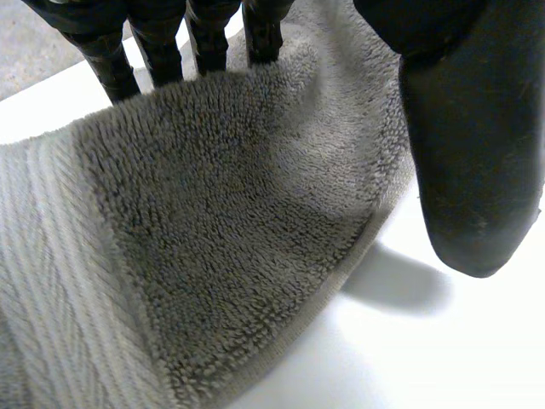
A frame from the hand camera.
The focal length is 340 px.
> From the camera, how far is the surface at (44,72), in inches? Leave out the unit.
22.7
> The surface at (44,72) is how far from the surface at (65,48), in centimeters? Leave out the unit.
5.8
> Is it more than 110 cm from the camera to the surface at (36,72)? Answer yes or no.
no
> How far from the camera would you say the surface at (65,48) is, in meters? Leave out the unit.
0.588
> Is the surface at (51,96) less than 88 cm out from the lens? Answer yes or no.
yes
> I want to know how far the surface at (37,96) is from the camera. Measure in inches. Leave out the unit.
20.9
